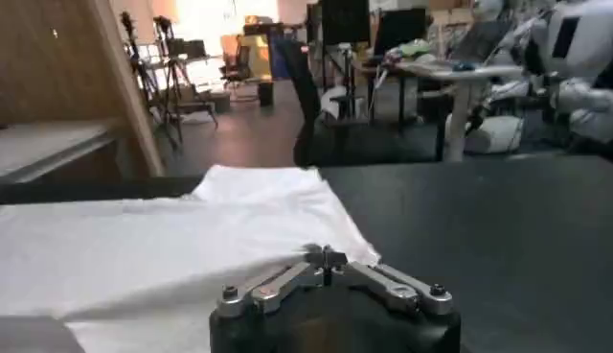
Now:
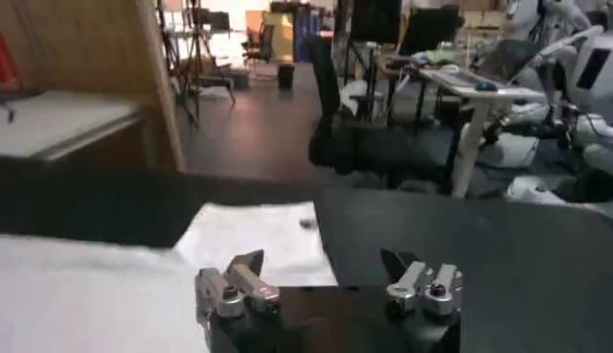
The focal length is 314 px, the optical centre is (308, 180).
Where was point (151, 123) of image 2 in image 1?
[126, 144]
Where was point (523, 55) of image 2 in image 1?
[495, 32]
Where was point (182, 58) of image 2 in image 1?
[161, 88]
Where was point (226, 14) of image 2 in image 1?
[201, 42]
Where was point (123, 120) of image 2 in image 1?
[93, 142]
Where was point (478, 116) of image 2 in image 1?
[460, 100]
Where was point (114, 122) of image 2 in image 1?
[83, 144]
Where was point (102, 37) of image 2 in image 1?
[67, 63]
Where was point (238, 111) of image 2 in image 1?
[221, 132]
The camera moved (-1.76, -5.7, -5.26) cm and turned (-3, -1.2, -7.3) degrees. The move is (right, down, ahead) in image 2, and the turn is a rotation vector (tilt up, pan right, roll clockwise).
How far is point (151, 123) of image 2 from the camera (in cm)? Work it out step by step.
In image 1: (126, 144)
Lens distortion: small
Without the rotation = (126, 144) rotated by (3, 1.2, 7.3) degrees = (140, 105)
Disparity in y = 105 − 123 = -18 px
Pixels from centre = 105 − 180 = -75 px
Depth = (focal length × move down − pixels from centre × move ahead) / disparity = (314 × (-5.7) − (-75) × (-5.26)) / (-18) = (-1789.8 − 394.5) / (-18) = -2184.3 / (-18) = 121.4 cm
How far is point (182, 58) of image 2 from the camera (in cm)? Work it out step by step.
In image 1: (161, 88)
Lens distortion: small
Without the rotation = (161, 88) rotated by (3, 1.2, 7.3) degrees = (180, 53)
Disparity in y = 53 − 58 = -5 px, too small to triangulate
Depth by eye ≈ 434.2 cm
